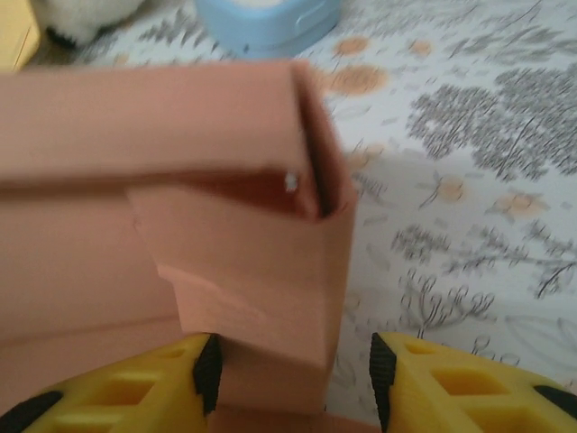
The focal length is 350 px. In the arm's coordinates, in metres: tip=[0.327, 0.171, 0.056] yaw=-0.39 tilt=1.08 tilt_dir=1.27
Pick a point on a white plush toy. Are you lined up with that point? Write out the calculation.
White plush toy: at (70, 23)
Spot straight below the gripper: (295, 350)
Gap right in the image ~ -0.179 m
Gap up in the image ~ 0.269 m
Image right, in the arm's axes = (cos(yaw), sin(yaw)) = (cos(-0.39), sin(-0.39)) = (0.925, -0.380)
Image up, in the arm's axes = (-sin(yaw), cos(yaw)) = (0.380, 0.925)
Move = gap right * image right + gap up * image up = -0.179 * (0.925, -0.380) + 0.269 * (0.380, 0.925) = (-0.063, 0.317) m
New position = tip + move = (0.327, 0.171) + (-0.063, 0.317) = (0.264, 0.488) m
Length of the move = sqrt((-0.063)**2 + 0.317**2) = 0.323 m
Lined up (within 0.02 m)? 0.323 >= 0.02, so no
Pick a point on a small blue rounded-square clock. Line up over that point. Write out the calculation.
Small blue rounded-square clock: at (279, 31)
Spot straight below the gripper: (295, 350)
Gap right in the image ~ -0.007 m
Gap up in the image ~ 0.199 m
Image right, in the arm's axes = (cos(yaw), sin(yaw)) = (cos(-0.39), sin(-0.39)) = (0.925, -0.380)
Image up, in the arm's axes = (-sin(yaw), cos(yaw)) = (0.380, 0.925)
Move = gap right * image right + gap up * image up = -0.007 * (0.925, -0.380) + 0.199 * (0.380, 0.925) = (0.069, 0.187) m
New position = tip + move = (0.327, 0.171) + (0.069, 0.187) = (0.396, 0.358) m
Length of the move = sqrt(0.069**2 + 0.187**2) = 0.199 m
Lined up before moving (within 0.02 m)? 0.199 >= 0.02, so no
